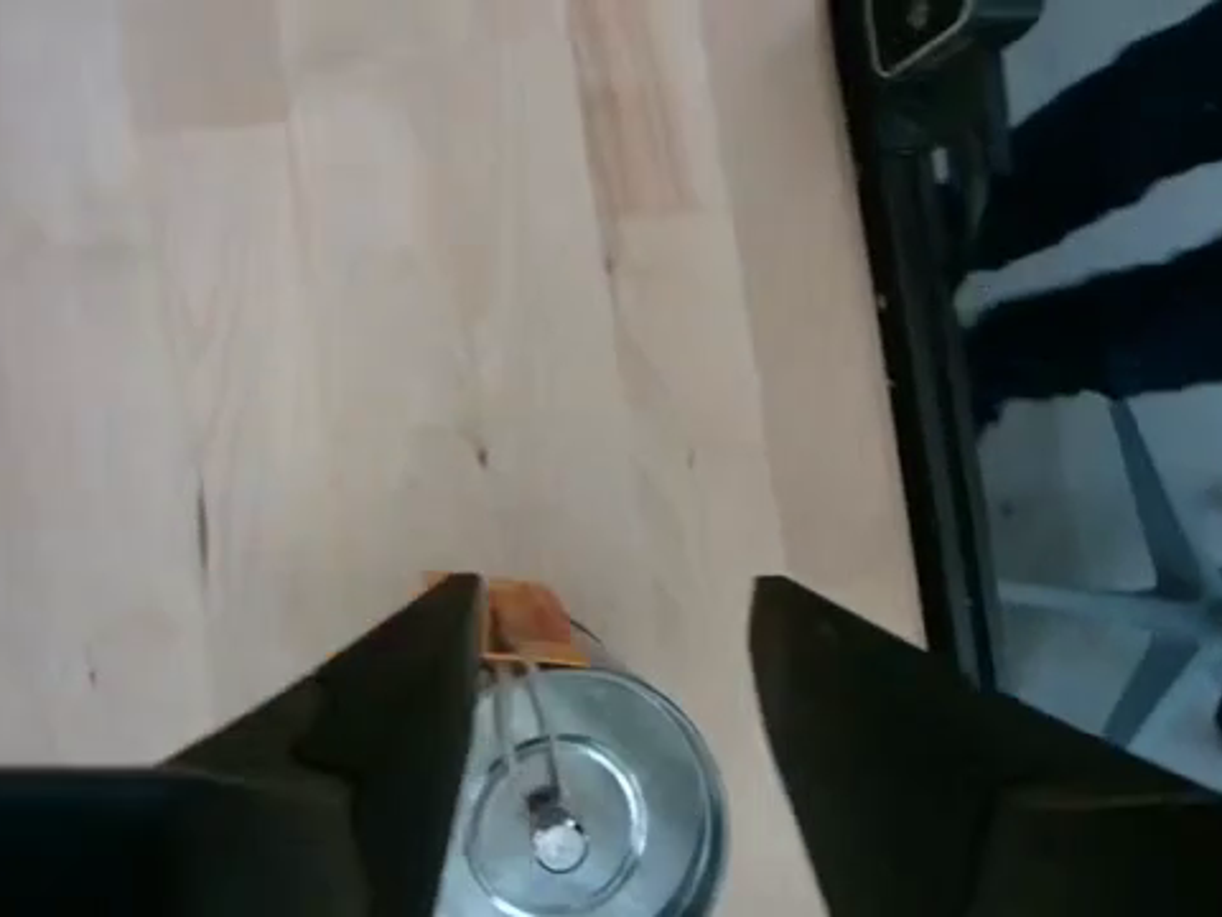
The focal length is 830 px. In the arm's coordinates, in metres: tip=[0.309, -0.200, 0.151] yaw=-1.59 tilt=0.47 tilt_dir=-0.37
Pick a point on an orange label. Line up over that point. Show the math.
Orange label: at (528, 620)
Going straight down, the gripper lands at: (486, 568)
Error right in the picture ≈ 0.003 m
Error up in the picture ≈ -0.011 m
Picture right, in the arm's axes = (cos(yaw), sin(yaw)) = (cos(-1.59), sin(-1.59)) = (-0.019, -1.000)
Picture up, in the arm's axes = (-sin(yaw), cos(yaw)) = (1.000, -0.019)
Move = error right × picture right + error up × picture up = 0.003 × (-0.019, -1.000) + (-0.011) × (1.000, -0.019) = (-0.011, -0.003) m
Goal = tip + move = (0.309, -0.200) + (-0.011, -0.003) = (0.298, -0.203) m
Distance to move = √((-0.011)² + (-0.003)²) = 0.011 m
Lined up to begin with (within 0.02 m)? 0.011 < 0.02, so yes
